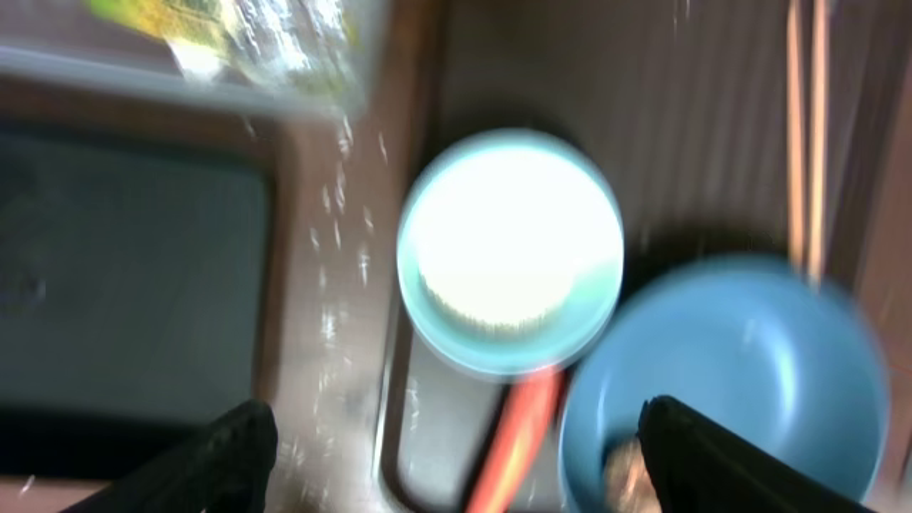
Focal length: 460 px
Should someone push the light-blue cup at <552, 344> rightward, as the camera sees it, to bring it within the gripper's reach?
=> no
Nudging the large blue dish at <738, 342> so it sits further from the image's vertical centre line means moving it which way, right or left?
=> right
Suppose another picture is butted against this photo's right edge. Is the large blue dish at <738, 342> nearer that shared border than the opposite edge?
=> yes
